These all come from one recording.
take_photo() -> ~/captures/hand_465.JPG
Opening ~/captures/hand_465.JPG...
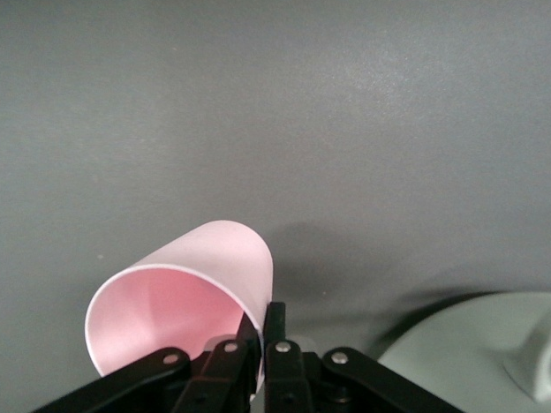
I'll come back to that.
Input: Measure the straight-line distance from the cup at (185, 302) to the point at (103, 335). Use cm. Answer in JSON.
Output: {"estimate_cm": 6.1}
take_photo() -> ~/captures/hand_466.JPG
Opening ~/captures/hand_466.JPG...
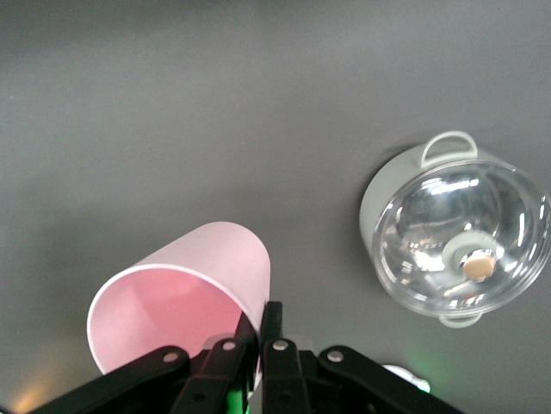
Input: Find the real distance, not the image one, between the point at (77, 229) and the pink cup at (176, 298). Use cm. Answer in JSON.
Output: {"estimate_cm": 56.9}
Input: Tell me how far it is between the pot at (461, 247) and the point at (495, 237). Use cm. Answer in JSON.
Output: {"estimate_cm": 16.2}
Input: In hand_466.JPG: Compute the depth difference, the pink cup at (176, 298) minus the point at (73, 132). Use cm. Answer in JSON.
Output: {"estimate_cm": -38.6}
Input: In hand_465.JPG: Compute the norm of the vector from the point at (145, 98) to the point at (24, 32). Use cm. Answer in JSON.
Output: {"estimate_cm": 10.9}
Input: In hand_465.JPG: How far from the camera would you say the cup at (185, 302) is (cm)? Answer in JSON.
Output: {"estimate_cm": 20.4}
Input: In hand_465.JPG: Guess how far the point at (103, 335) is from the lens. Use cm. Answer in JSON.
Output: {"estimate_cm": 14.7}
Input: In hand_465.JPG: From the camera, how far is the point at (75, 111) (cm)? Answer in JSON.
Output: {"estimate_cm": 26.6}
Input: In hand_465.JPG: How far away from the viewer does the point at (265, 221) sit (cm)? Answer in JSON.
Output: {"estimate_cm": 25.8}
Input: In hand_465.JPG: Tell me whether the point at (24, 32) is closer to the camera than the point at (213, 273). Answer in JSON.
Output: {"estimate": false}
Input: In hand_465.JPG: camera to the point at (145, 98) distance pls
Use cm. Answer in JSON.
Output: {"estimate_cm": 26.0}
